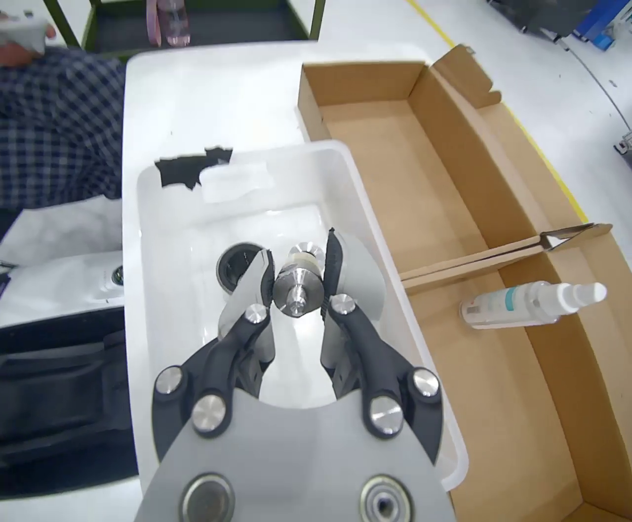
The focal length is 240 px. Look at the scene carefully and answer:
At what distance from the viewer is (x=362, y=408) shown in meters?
0.059

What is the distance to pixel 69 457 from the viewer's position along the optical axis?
414 millimetres

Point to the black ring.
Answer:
(236, 267)

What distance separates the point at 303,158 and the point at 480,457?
1.228 ft

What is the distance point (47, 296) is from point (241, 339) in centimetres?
62.2

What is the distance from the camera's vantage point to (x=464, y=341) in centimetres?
27.8

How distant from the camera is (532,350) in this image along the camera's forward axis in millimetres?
281

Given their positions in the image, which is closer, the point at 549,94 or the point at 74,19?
the point at 74,19

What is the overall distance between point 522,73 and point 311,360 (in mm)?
3063

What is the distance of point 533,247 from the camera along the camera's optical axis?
10.11 inches

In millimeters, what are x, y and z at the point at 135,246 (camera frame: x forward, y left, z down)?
(200, 147, -4)

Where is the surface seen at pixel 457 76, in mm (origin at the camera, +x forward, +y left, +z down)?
(389, -268, -309)

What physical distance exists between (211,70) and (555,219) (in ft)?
2.189

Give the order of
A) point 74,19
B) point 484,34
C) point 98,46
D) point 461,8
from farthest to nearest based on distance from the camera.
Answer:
point 461,8
point 484,34
point 74,19
point 98,46

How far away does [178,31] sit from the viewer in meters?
0.681

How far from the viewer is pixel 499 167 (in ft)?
0.971

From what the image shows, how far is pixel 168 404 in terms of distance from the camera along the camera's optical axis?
0.209 ft

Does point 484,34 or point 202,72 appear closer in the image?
point 202,72
